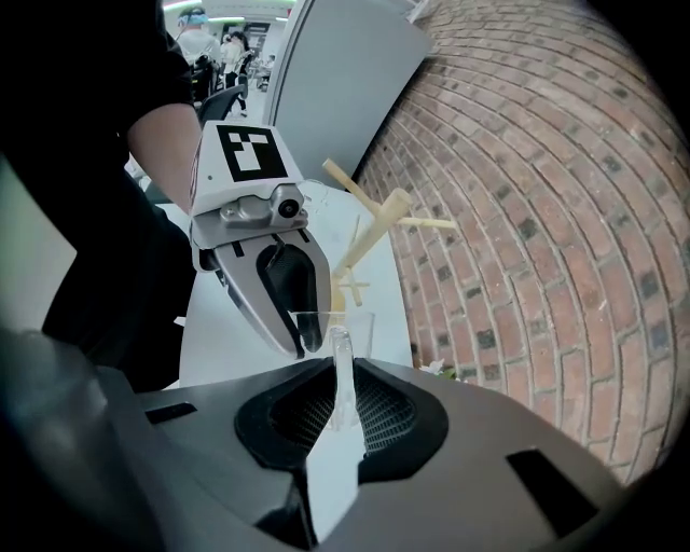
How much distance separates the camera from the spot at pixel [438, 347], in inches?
15.8
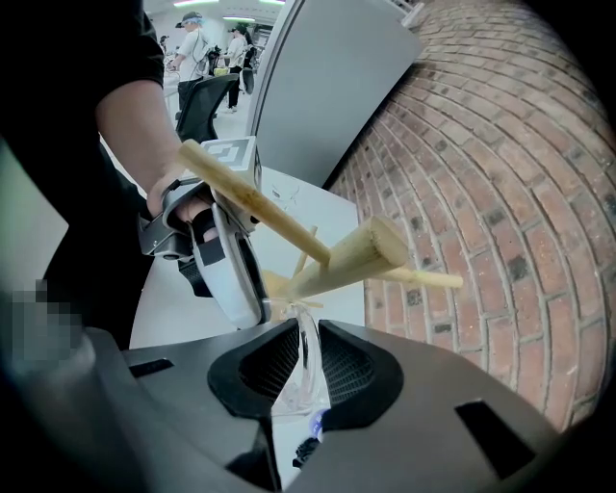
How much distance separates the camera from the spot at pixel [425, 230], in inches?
12.3
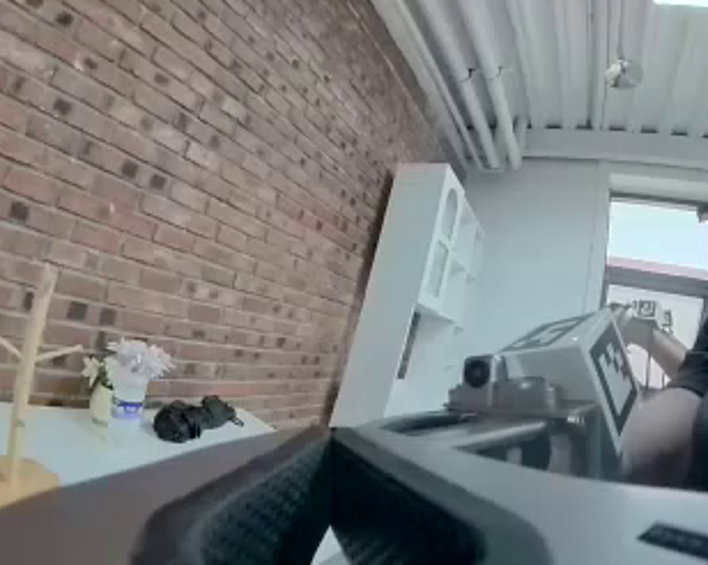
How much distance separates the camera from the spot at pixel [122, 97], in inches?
25.4
